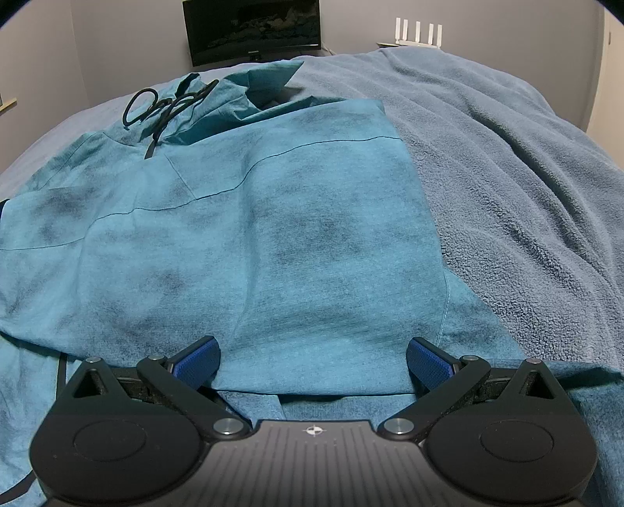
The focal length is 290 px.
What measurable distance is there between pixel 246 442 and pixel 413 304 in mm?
123

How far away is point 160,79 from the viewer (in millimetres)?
1422

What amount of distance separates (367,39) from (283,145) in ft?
5.285

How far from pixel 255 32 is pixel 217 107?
1.416m

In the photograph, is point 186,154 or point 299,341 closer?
point 299,341

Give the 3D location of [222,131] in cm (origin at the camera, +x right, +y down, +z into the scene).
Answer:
(-11.5, -16.2, 31.5)

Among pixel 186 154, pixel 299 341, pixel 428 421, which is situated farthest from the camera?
pixel 186 154

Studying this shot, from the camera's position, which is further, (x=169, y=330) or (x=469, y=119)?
(x=469, y=119)

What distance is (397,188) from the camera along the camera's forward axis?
0.676 feet

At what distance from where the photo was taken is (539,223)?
207 mm

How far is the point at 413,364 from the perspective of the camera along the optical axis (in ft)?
0.376

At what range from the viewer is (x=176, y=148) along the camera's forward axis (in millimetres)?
316

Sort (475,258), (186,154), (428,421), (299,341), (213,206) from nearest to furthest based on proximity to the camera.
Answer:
(428,421), (299,341), (475,258), (213,206), (186,154)

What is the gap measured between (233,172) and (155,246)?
0.346 ft

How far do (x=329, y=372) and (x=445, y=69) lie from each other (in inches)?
26.81

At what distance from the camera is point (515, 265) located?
17.0 centimetres

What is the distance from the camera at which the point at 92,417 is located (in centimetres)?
4.4

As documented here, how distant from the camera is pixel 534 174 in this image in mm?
251

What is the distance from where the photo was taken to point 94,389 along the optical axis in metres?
0.063

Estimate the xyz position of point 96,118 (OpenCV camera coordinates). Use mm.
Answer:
(-619, -409, 553)

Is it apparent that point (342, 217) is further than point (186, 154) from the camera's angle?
No

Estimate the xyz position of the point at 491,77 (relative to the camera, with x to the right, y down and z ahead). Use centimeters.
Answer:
(39.2, -41.7, 45.6)

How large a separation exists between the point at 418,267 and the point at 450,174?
135 millimetres
